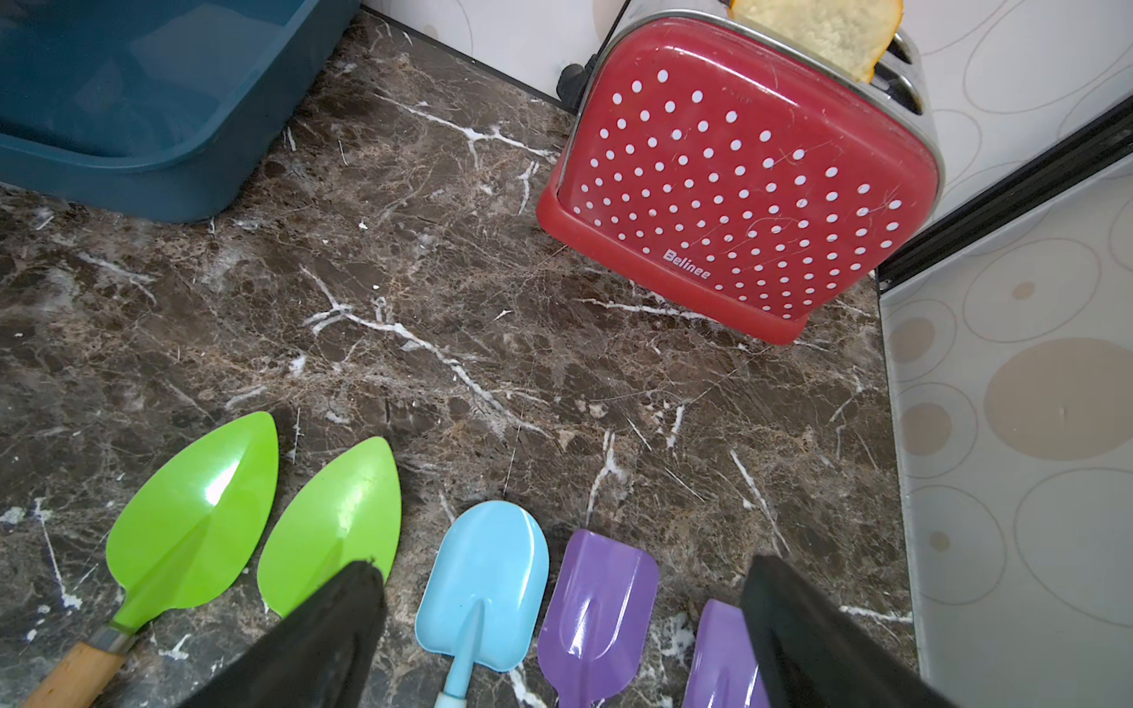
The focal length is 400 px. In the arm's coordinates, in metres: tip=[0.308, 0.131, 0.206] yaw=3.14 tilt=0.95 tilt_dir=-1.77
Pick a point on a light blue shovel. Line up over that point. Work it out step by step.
Light blue shovel: at (489, 570)
Spot straight below the gripper: (491, 569)
Offset right in the picture ≈ -0.001 m
Offset up in the picture ≈ 0.000 m
Picture right, in the arm's axes = (cos(yaw), sin(yaw)) = (cos(3.14), sin(3.14)) = (-1.000, 0.002)
Picture up, in the arm's axes = (-sin(yaw), cos(yaw)) = (-0.002, -1.000)
Move = offset right · picture right + offset up · picture up = -0.001 · (-1.000, 0.002) + 0.000 · (-0.002, -1.000) = (0.001, 0.000) m
New position = tip + move = (0.308, 0.131) + (0.001, 0.000) = (0.309, 0.131) m
Length of the move = √(0.001² + 0.000²) = 0.001 m
Lined up before the move (within 0.02 m)? 0.001 < 0.02, so yes
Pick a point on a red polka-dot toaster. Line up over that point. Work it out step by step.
Red polka-dot toaster: at (736, 195)
Spot straight below the gripper: (491, 569)
Offset right in the picture ≈ 0.140 m
Offset up in the picture ≈ 0.222 m
Picture right, in the arm's axes = (cos(yaw), sin(yaw)) = (cos(3.14), sin(3.14)) = (-1.000, 0.002)
Picture up, in the arm's axes = (-sin(yaw), cos(yaw)) = (-0.002, -1.000)
Move = offset right · picture right + offset up · picture up = 0.140 · (-1.000, 0.002) + 0.222 · (-0.002, -1.000) = (-0.140, -0.222) m
New position = tip + move = (0.308, 0.131) + (-0.140, -0.222) = (0.168, -0.091) m
Length of the move = √((-0.140)² + (-0.222)²) = 0.262 m
Lined up before the move (within 0.02 m)? 0.262 ≥ 0.02, so no
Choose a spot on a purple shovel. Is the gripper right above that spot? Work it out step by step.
Purple shovel: at (596, 596)
Spot straight below the gripper: (491, 569)
Offset right in the picture ≈ 0.070 m
Offset up in the picture ≈ -0.014 m
Picture right, in the arm's axes = (cos(yaw), sin(yaw)) = (cos(3.14), sin(3.14)) = (-1.000, 0.002)
Picture up, in the arm's axes = (-sin(yaw), cos(yaw)) = (-0.002, -1.000)
Move = offset right · picture right + offset up · picture up = 0.070 · (-1.000, 0.002) + (-0.014) · (-0.002, -1.000) = (-0.070, 0.014) m
New position = tip + move = (0.308, 0.131) + (-0.070, 0.014) = (0.238, 0.145) m
Length of the move = √((-0.070)² + 0.014²) = 0.071 m
Lined up (within 0.02 m)? 0.071 ≥ 0.02, so no
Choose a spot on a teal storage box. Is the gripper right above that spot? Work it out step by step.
Teal storage box: at (123, 178)
Spot straight below the gripper: (491, 569)
Offset right in the picture ≈ -0.241 m
Offset up in the picture ≈ 0.192 m
Picture right, in the arm's axes = (cos(yaw), sin(yaw)) = (cos(3.14), sin(3.14)) = (-1.000, 0.002)
Picture up, in the arm's axes = (-sin(yaw), cos(yaw)) = (-0.002, -1.000)
Move = offset right · picture right + offset up · picture up = -0.241 · (-1.000, 0.002) + 0.192 · (-0.002, -1.000) = (0.241, -0.192) m
New position = tip + move = (0.308, 0.131) + (0.241, -0.192) = (0.549, -0.061) m
Length of the move = √(0.241² + (-0.192)²) = 0.308 m
Lined up (within 0.02 m)? 0.308 ≥ 0.02, so no
